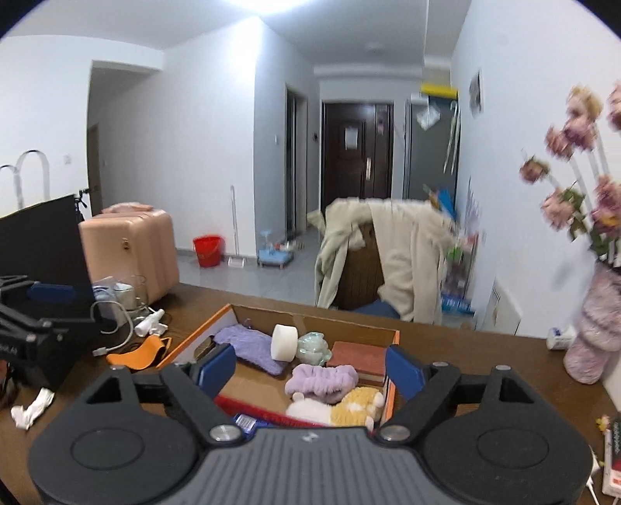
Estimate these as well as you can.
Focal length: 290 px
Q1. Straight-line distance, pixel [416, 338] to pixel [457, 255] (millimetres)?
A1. 1456 mm

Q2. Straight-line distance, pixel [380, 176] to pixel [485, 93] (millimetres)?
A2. 3025 mm

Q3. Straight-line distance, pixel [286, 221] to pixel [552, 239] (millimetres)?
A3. 3259 mm

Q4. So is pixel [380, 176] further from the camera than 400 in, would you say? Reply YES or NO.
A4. NO

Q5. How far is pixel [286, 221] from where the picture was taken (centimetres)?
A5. 369.6 cm

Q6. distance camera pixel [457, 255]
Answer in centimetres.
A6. 178.0 cm

